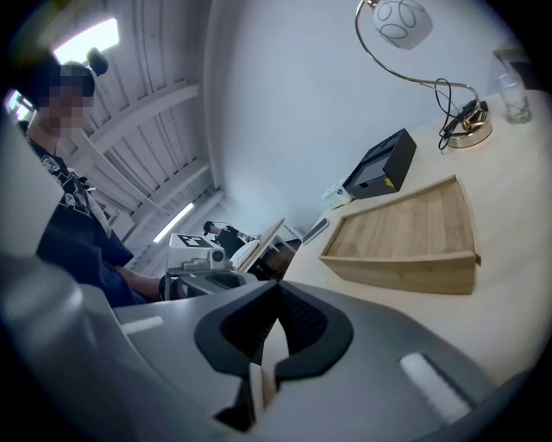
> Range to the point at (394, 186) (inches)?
10.8 inches
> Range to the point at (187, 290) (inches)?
4.9 inches
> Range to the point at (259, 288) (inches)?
3.5 inches
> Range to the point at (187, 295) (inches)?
5.0 inches
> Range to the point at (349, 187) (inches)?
17.5 inches
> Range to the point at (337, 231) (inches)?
10.9 inches
